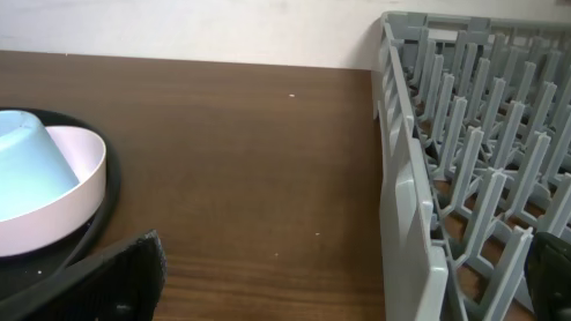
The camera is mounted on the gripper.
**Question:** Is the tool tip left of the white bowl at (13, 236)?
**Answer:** no

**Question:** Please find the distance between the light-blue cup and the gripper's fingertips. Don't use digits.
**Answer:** twenty-eight centimetres

